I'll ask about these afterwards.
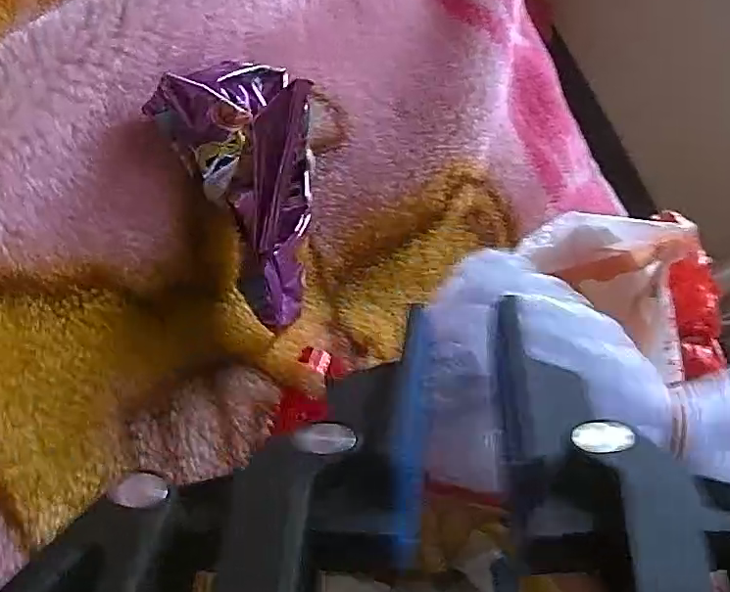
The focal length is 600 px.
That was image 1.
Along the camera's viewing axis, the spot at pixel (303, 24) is 7.5 in out.
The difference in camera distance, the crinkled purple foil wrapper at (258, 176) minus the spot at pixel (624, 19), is -44.6 in.
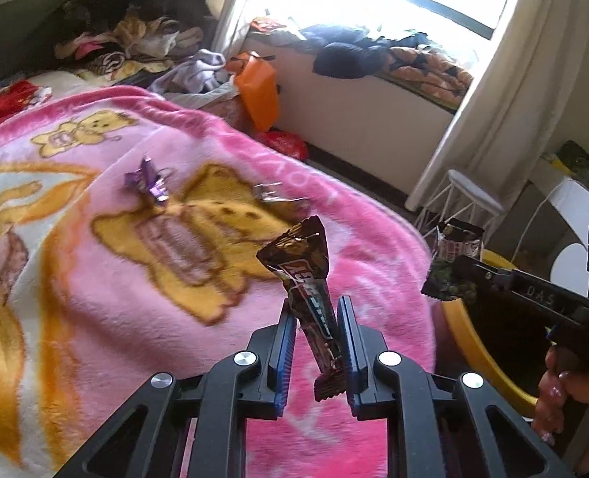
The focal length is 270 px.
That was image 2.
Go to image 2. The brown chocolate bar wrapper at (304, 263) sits 4.5 in from the camera.
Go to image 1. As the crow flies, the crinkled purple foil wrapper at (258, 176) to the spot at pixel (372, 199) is 2.4 in.
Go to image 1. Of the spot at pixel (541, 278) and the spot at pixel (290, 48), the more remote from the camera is the spot at pixel (290, 48).
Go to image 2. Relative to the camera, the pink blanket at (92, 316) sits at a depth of 5.7 in.
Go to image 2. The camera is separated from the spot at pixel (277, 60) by 56.9 in.
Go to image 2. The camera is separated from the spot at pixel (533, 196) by 39.4 in.
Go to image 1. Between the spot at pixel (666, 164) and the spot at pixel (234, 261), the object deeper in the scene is the spot at pixel (666, 164).
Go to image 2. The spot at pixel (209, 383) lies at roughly 2.6 in from the camera.
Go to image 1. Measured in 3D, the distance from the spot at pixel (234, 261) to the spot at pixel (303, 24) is 3.6 in.
